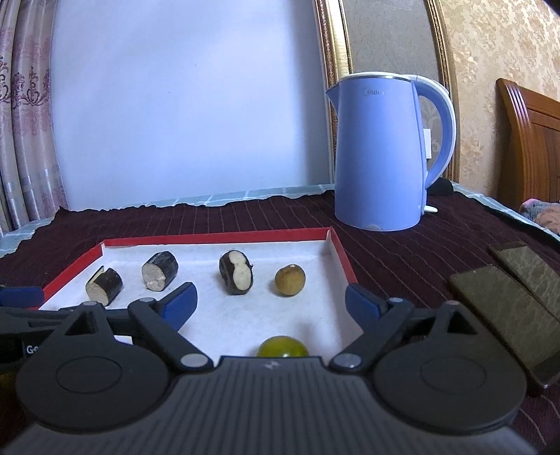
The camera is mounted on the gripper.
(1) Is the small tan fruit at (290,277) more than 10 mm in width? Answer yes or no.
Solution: Yes.
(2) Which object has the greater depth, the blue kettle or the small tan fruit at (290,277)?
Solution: The blue kettle.
